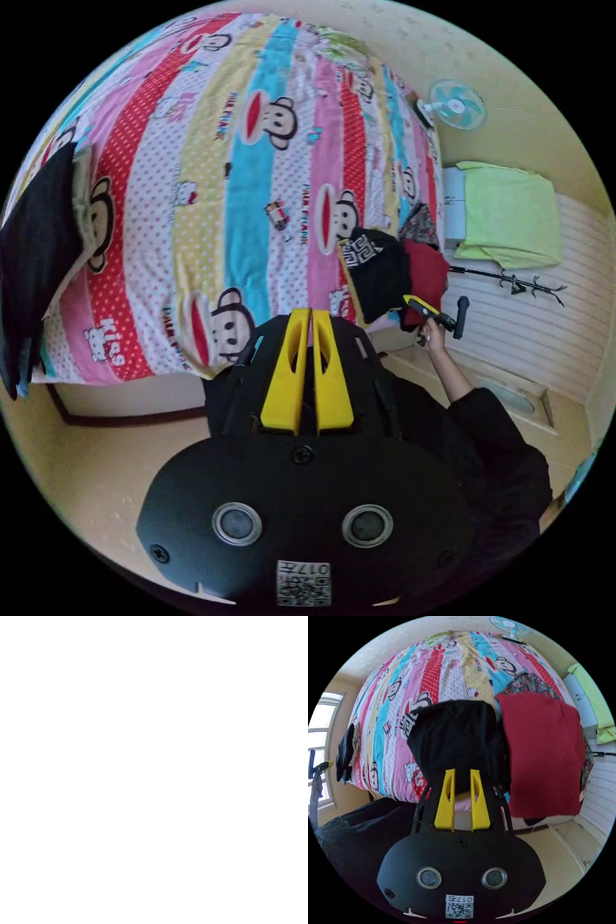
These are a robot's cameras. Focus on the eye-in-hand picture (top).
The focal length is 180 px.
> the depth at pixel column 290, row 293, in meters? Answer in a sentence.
In this image, the depth of pixel column 290, row 293 is roughly 0.455 m.
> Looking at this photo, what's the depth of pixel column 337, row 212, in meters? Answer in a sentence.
Along the camera's viewing axis, pixel column 337, row 212 is 0.460 m out.
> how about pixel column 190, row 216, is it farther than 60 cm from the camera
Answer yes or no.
no
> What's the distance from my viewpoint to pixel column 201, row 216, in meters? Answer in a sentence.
Pixel column 201, row 216 lies at roughly 0.285 m from the camera.
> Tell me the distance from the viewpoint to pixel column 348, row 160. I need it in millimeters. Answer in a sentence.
In camera coordinates, pixel column 348, row 160 has a depth of 420 mm.
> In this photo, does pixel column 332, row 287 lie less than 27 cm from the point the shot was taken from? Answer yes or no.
no
